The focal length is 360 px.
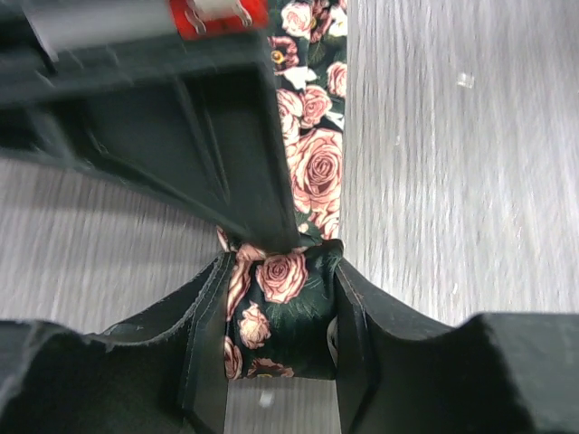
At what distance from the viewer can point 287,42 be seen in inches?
6.00

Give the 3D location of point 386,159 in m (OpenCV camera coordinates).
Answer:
(0.046, -0.029, 0.170)

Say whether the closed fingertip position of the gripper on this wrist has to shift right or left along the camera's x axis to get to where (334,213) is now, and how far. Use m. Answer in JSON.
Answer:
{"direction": "right", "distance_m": 0.021}

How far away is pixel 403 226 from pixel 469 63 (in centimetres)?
9.7

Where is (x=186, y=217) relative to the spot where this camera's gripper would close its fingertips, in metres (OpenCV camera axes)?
(-0.043, -0.019, 0.011)

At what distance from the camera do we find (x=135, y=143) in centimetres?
9.7

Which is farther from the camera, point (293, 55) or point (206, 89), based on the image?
point (293, 55)

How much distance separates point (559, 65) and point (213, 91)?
0.645 ft

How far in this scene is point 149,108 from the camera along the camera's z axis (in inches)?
3.56

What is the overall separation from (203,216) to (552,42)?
208 millimetres

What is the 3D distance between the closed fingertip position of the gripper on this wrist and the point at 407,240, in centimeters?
5.9

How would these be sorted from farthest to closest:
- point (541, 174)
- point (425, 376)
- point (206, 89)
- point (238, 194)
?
point (541, 174), point (238, 194), point (206, 89), point (425, 376)

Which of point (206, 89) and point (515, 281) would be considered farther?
point (515, 281)

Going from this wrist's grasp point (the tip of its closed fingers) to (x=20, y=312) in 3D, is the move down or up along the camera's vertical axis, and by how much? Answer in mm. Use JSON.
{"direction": "down", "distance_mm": 21}

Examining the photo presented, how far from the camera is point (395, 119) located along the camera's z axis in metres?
0.175

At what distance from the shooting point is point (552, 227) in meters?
0.167

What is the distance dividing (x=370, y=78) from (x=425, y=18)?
1.96 inches

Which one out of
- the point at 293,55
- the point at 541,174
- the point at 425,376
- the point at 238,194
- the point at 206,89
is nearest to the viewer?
the point at 425,376

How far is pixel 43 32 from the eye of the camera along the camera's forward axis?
7.5cm

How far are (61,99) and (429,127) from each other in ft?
0.509

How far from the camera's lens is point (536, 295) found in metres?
0.160

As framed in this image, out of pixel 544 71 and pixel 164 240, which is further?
pixel 544 71

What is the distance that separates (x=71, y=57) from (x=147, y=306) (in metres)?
0.105

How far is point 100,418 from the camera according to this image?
0.029 m

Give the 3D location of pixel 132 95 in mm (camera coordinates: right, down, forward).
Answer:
(-39, -31, 87)

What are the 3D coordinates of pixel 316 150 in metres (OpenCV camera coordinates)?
(0.011, -0.029, 0.148)

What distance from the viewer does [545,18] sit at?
0.635ft
